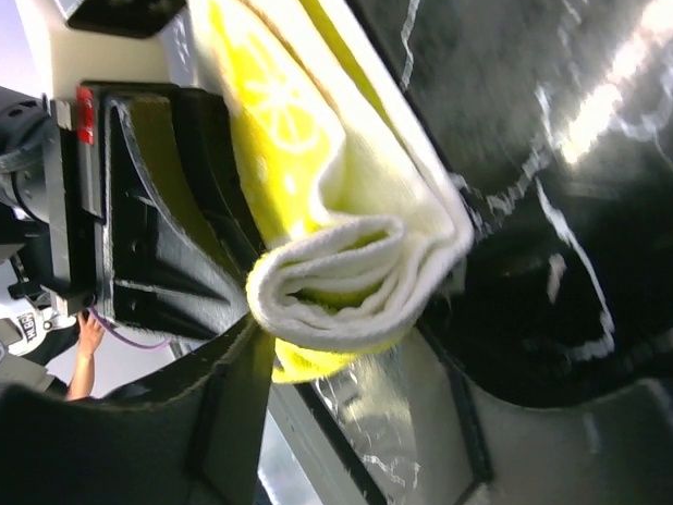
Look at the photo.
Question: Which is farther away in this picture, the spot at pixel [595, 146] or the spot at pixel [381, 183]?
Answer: the spot at pixel [381, 183]

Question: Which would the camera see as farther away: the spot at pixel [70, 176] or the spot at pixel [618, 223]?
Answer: the spot at pixel [70, 176]

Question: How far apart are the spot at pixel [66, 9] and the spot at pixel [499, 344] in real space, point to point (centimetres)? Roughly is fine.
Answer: 18cm

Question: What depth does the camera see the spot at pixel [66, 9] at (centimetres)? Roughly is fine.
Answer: 15cm

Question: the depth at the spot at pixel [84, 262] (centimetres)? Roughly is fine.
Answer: 18cm

